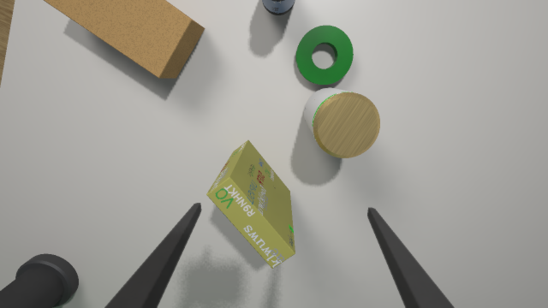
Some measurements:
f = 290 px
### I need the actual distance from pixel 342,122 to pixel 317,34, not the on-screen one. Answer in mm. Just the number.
140

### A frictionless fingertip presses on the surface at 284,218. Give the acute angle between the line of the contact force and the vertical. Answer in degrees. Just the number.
90

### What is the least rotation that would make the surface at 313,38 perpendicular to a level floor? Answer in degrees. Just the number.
90

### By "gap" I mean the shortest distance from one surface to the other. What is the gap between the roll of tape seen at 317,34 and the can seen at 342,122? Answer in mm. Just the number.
5

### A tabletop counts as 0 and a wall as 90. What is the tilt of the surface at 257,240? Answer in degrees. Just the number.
0

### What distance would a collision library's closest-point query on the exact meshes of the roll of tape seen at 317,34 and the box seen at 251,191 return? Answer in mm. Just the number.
115

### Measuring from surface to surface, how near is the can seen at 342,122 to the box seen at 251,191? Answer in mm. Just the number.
78

